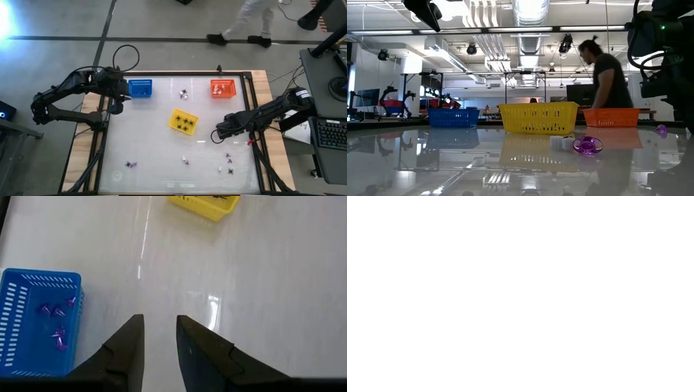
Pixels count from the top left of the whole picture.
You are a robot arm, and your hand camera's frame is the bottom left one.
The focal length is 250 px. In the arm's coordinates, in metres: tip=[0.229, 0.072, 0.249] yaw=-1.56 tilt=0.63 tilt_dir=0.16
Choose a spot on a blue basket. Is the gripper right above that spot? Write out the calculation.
Blue basket: at (33, 322)
Spot straight below the gripper: (165, 343)
Gap right in the picture ~ -0.198 m
Gap up in the picture ~ 0.032 m
Picture right, in the arm's axes = (cos(yaw), sin(yaw)) = (cos(-1.56), sin(-1.56)) = (0.011, -1.000)
Picture up, in the arm's axes = (-sin(yaw), cos(yaw)) = (1.000, 0.011)
Move = gap right * picture right + gap up * picture up = -0.198 * (0.011, -1.000) + 0.032 * (1.000, 0.011) = (0.030, 0.198) m
New position = tip + move = (0.229, 0.072) + (0.030, 0.198) = (0.259, 0.270) m
Length of the move = sqrt(0.030**2 + 0.198**2) = 0.200 m
Lined up (within 0.02 m)? 0.200 >= 0.02, so no
